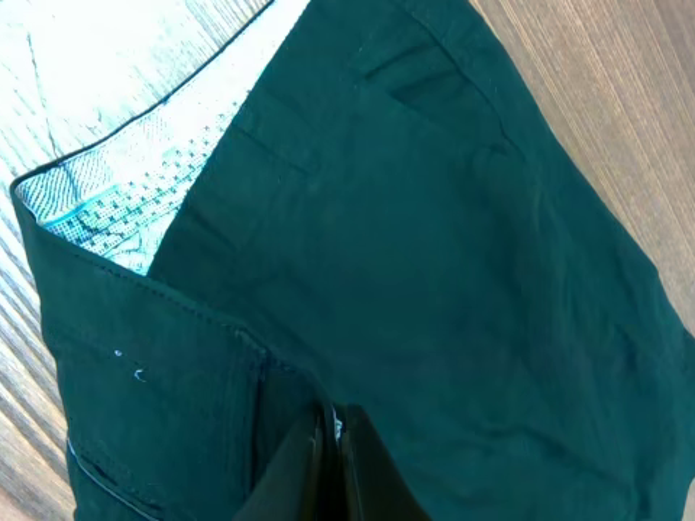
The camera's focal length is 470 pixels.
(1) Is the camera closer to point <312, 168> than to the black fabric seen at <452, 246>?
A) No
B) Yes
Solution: B
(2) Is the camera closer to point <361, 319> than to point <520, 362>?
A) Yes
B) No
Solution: A
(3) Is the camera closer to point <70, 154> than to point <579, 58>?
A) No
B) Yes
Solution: B
